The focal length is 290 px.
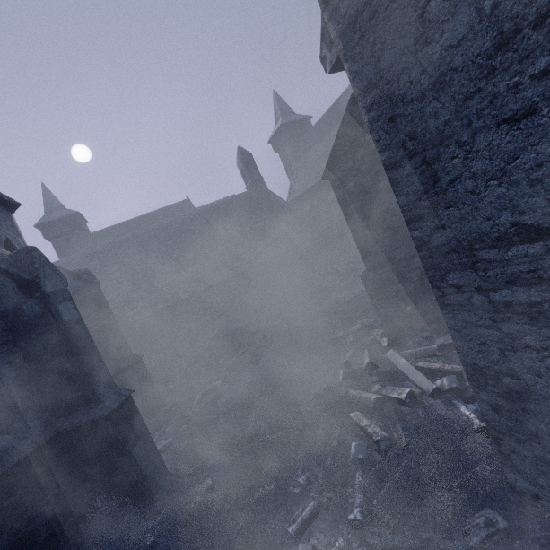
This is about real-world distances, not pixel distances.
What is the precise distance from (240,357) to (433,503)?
344 inches

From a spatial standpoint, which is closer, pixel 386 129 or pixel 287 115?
pixel 386 129

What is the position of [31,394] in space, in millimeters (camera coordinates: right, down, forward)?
(-4376, 2142, 5119)

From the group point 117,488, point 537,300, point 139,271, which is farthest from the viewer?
point 139,271

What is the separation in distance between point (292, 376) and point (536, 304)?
6.20 metres

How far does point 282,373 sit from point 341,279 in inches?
361

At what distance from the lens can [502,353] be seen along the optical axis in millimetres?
2814

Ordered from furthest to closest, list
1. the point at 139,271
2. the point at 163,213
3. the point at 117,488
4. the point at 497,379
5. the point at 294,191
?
the point at 163,213 → the point at 294,191 → the point at 139,271 → the point at 117,488 → the point at 497,379

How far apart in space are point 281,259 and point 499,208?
60.9ft

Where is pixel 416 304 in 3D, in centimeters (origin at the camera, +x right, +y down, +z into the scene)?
(326, 68, 669)

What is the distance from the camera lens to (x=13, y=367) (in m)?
5.02

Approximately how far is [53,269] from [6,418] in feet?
8.69

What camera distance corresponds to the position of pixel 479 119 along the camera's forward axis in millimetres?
2147

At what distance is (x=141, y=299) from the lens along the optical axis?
18265 millimetres

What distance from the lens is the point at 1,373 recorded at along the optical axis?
487 centimetres

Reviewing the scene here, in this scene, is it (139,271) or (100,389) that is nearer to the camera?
(100,389)

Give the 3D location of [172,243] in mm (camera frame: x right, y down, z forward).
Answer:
(-7930, -2437, 22043)

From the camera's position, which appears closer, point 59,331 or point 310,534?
point 310,534

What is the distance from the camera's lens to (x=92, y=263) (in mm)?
21177

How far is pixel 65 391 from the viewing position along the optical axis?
205 inches

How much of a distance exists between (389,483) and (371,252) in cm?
449

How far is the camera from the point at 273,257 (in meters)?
20.4

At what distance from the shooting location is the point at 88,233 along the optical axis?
34570 mm
